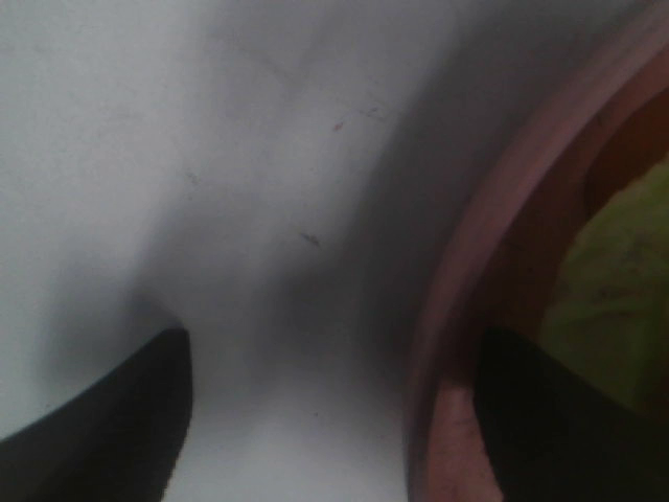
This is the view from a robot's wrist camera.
To center the sandwich located at column 619, row 274 on the tool axis, the gripper moves 2.1 in to the right and 1.1 in up.
From where the picture was taken, the sandwich located at column 619, row 274 is about 4.0 in away.
